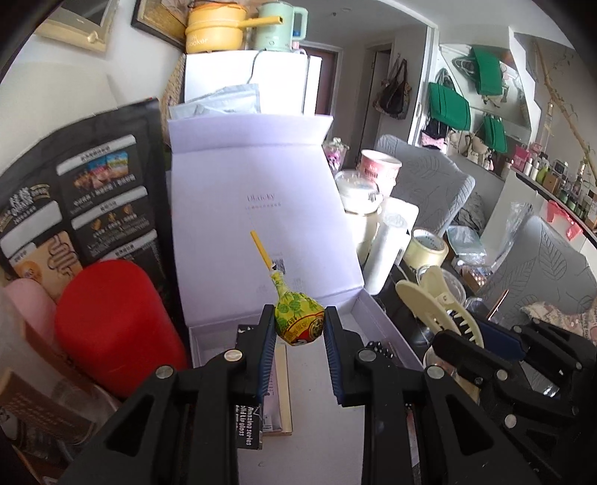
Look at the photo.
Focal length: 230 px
**What's the camera's distance to the spot at pixel <401, 124>? In m, please.**
About 1.67 m.

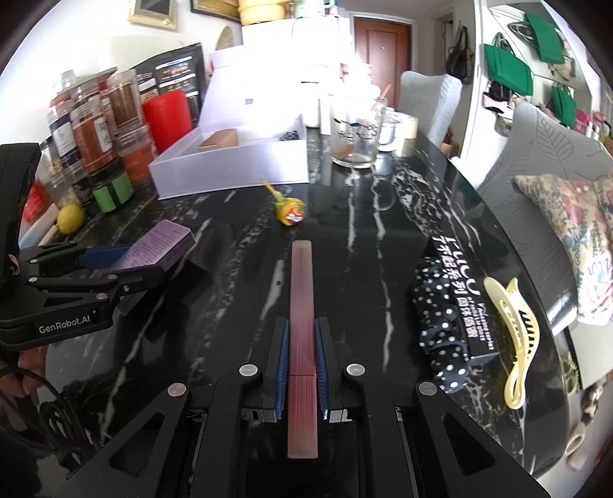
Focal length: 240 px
**What's the camera's distance to the spot at pixel <428, 140>? In m, please.**
About 0.46 m.

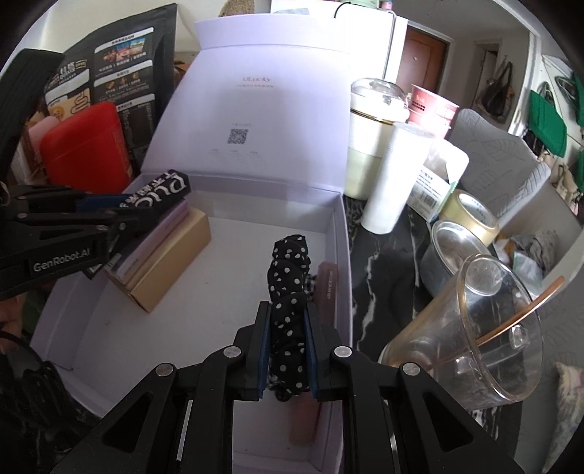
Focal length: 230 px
**What's the camera's distance to the spot at pixel <107, 218>? In m, please.**
About 0.10 m.

